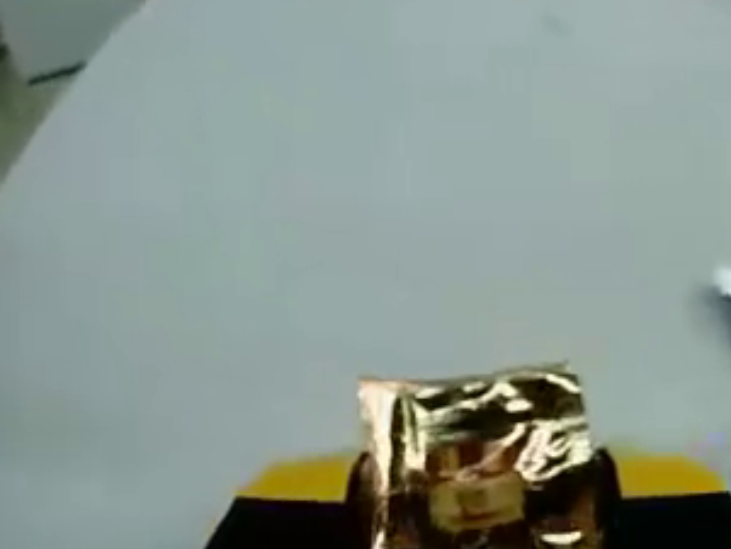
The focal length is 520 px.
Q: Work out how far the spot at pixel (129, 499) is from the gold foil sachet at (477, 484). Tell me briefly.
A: Straight line: 5.2 in.
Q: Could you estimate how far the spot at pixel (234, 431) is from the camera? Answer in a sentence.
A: The camera is 7.2 in from the spot at pixel (234, 431).
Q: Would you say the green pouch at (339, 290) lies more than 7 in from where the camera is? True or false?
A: I can't see the green pouch here.
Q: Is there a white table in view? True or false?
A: true
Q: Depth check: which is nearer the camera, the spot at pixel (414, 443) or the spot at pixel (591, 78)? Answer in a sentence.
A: That's the spot at pixel (414, 443).
